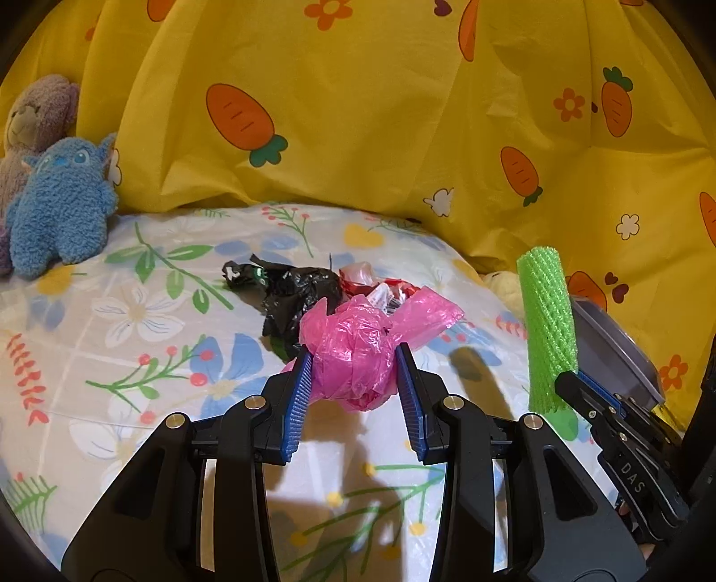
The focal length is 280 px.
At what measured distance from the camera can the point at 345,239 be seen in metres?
0.392

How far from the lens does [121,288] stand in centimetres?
21.0

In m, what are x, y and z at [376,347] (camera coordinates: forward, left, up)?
(0.108, -0.009, -0.025)

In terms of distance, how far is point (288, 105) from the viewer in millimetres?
340

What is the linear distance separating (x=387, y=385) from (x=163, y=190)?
1.176 ft

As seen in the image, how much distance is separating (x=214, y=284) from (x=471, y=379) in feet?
0.931

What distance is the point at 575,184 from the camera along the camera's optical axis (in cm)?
47.3

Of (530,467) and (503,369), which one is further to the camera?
(503,369)

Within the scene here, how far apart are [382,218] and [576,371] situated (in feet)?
1.273

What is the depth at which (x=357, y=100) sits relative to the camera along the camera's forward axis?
0.316 metres

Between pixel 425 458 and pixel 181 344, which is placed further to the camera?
pixel 181 344

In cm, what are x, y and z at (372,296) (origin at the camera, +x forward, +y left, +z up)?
(25.1, -1.7, -1.0)

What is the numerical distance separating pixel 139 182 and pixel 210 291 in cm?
19.8

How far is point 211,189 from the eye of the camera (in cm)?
35.0

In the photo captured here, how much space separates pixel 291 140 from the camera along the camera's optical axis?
0.379 metres

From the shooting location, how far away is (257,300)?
0.865ft

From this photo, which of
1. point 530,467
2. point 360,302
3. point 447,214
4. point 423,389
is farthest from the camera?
point 447,214

